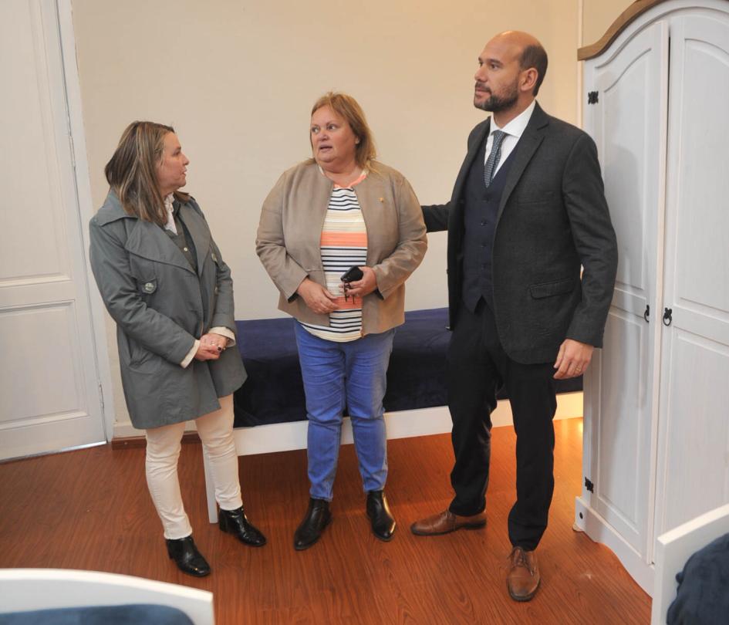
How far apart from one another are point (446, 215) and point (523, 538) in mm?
1186

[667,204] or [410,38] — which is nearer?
[667,204]

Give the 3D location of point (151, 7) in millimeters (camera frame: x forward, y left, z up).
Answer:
(3410, 1003, 1438)

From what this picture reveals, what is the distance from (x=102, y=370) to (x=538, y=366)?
237cm

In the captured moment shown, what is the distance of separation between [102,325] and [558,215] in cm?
241

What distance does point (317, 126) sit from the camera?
239cm

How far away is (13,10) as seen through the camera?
3242 mm

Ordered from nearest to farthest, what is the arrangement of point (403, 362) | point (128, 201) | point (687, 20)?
point (687, 20)
point (128, 201)
point (403, 362)

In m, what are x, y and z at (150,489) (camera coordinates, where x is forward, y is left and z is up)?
(2.42, 0.71, -0.59)

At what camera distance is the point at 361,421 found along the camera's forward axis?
104 inches

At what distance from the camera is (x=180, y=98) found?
3.52m

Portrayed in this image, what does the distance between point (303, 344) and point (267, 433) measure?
45cm

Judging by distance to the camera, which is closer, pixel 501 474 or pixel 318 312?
pixel 318 312

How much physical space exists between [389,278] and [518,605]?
1.12 m

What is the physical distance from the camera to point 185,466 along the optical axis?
3.40m

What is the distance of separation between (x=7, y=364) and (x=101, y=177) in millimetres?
1011

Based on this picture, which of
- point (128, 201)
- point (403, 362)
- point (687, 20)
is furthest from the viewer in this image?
point (403, 362)

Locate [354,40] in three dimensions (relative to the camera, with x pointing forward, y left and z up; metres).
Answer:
(3.66, 0.05, 1.38)

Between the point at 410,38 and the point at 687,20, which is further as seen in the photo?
the point at 410,38

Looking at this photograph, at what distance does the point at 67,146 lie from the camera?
11.2ft

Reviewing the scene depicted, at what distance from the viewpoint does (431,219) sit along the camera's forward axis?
2.74 m

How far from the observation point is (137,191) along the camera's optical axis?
2234 millimetres

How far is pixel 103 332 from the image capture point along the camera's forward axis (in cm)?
362
